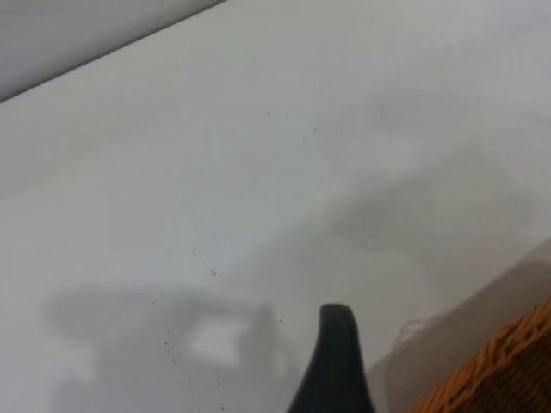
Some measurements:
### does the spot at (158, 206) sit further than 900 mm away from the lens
nope

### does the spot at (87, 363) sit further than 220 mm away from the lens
yep

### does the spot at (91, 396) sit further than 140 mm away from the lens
yep

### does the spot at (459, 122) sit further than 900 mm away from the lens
nope

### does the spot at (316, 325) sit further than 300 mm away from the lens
yep

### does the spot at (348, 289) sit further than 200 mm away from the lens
yep

